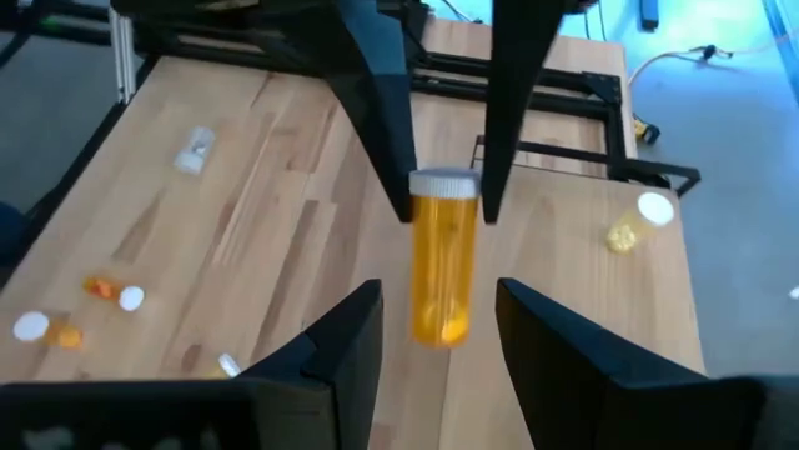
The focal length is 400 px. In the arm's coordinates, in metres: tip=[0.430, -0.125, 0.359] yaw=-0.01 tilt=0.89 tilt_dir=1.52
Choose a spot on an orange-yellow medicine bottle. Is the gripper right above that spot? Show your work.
Orange-yellow medicine bottle: at (445, 188)
Spot straight below the gripper: (402, 417)
Error right in the image ≈ 0.002 m
Error up in the image ≈ 0.040 m
Image right, in the arm's axes = (cos(yaw), sin(yaw)) = (cos(-0.01), sin(-0.01)) = (1.000, -0.010)
Image up, in the arm's axes = (-sin(yaw), cos(yaw)) = (0.010, 1.000)
Move = error right × image right + error up × image up = 0.002 × (1.000, -0.010) + 0.040 × (0.010, 1.000) = (0.002, 0.040) m
New position = tip + move = (0.430, -0.125) + (0.002, 0.040) = (0.432, -0.085) m
Length of the move = √(0.002² + 0.040²) = 0.040 m
Lined up (within 0.02 m)? 0.040 ≥ 0.02, so no
